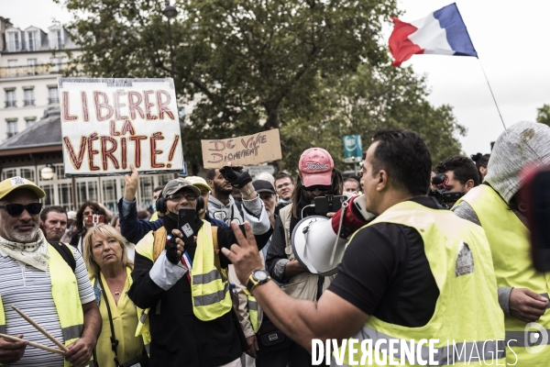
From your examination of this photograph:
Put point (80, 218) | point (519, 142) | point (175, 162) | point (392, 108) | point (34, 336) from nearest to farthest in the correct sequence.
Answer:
1. point (519, 142)
2. point (34, 336)
3. point (175, 162)
4. point (80, 218)
5. point (392, 108)

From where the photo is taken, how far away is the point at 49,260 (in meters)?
3.97

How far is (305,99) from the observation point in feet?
74.3

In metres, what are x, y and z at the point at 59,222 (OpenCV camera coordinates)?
(-2.29, 0.41, 6.86)

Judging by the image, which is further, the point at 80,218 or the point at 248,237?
the point at 80,218

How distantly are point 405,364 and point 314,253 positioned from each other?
2.16 ft

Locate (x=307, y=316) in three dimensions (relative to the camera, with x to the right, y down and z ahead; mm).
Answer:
(112, 455, 2225)

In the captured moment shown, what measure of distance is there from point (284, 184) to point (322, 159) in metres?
3.60

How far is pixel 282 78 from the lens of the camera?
22.1m

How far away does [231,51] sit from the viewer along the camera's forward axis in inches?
862

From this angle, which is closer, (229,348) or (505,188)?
(505,188)

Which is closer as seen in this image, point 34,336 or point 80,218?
point 34,336

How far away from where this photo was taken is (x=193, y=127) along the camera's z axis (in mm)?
23578

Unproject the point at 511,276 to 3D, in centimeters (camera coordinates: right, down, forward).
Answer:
(109, 43, 298)

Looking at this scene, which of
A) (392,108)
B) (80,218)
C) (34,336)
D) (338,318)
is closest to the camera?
(338,318)

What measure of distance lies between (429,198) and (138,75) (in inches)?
826

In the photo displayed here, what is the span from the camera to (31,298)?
3.79m

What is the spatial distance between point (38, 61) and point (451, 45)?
68491 millimetres

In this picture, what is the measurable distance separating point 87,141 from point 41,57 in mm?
69653

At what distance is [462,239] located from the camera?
232 centimetres

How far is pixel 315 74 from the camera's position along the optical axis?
22594 millimetres

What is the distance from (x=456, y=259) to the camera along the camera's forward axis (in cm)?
227

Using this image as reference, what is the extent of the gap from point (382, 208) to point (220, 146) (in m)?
3.08
